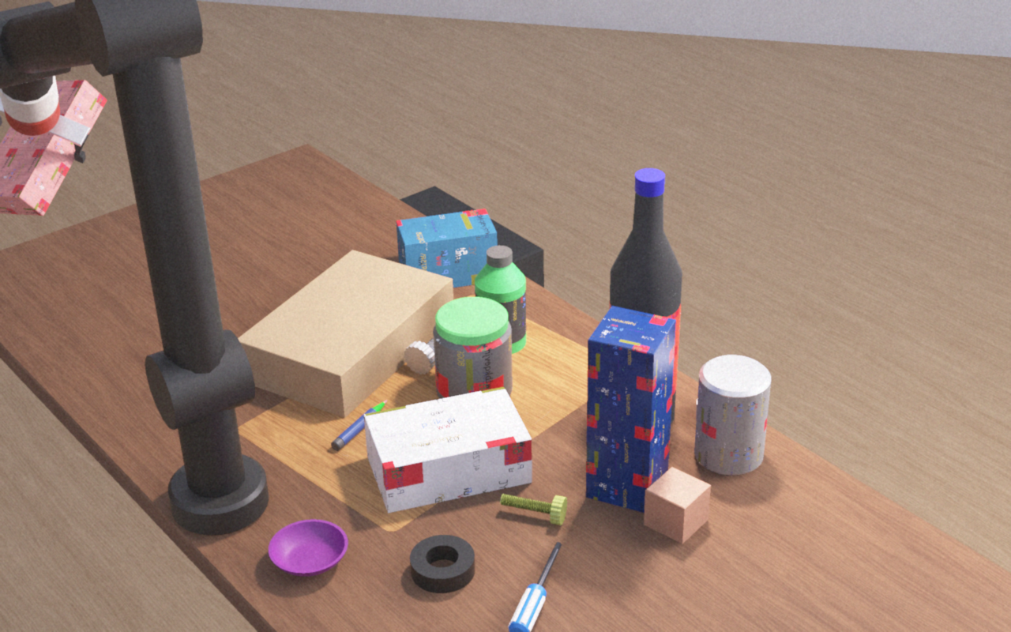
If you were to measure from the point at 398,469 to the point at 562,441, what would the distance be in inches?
8.34

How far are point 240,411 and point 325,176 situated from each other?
58.1cm

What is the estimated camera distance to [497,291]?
5.536 feet

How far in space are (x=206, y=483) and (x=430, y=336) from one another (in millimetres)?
395

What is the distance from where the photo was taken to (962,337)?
341.6cm

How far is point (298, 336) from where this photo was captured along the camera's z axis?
65.86 inches

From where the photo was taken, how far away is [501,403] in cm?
155.5

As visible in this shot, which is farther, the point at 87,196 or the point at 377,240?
the point at 87,196

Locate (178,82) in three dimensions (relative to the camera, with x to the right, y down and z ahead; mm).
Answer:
(-282, -201, 1249)

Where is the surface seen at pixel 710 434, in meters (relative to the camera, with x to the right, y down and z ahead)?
(0.214, 0.124, 1.516)

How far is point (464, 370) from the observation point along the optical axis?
5.264 feet

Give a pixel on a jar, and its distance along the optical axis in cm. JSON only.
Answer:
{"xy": [472, 347], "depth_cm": 159.1}

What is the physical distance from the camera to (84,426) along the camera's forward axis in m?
1.63

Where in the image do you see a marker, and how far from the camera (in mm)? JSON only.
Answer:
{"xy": [354, 429], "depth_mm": 1600}

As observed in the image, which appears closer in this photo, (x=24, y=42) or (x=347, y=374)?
(x=24, y=42)

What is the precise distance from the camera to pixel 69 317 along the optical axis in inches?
71.92

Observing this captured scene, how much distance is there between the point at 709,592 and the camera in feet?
4.56

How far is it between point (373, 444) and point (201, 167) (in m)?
2.89

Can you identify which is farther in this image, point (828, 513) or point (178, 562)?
point (178, 562)
